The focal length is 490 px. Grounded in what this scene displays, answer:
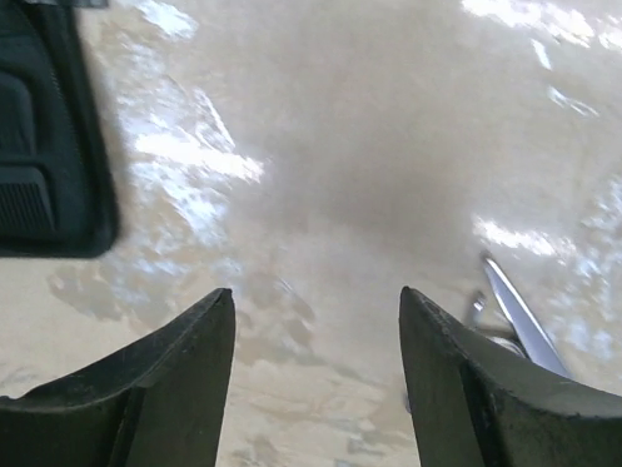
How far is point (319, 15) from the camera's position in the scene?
0.545ft

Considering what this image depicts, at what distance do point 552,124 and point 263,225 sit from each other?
0.11m

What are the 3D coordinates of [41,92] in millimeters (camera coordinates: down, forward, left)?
(-53, 186, 101)

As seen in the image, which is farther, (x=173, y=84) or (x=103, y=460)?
(x=173, y=84)

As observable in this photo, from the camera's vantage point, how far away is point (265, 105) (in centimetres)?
18.1

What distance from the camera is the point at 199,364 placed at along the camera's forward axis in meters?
0.10

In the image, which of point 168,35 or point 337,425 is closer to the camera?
point 168,35

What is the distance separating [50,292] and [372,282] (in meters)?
0.15

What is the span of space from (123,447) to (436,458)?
0.07 m

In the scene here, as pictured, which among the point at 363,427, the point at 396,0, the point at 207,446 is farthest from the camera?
the point at 363,427

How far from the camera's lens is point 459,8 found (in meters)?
0.16

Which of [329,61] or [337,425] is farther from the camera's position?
[337,425]

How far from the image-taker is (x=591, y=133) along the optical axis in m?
0.16

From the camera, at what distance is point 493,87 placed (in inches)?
6.45

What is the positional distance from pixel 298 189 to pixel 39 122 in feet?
0.34

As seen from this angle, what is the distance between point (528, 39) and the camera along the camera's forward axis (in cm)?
15.7

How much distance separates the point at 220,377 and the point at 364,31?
0.390ft

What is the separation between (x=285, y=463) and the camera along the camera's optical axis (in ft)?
0.81

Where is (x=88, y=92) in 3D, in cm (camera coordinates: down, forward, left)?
(-5.4, 18.9, 8.5)

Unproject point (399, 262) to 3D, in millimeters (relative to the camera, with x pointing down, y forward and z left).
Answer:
(11, 194, -35)

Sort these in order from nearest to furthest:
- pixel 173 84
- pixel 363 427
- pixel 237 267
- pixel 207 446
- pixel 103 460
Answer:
pixel 103 460, pixel 207 446, pixel 173 84, pixel 237 267, pixel 363 427

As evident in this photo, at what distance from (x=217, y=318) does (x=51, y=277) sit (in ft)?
0.48

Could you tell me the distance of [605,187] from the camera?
169mm
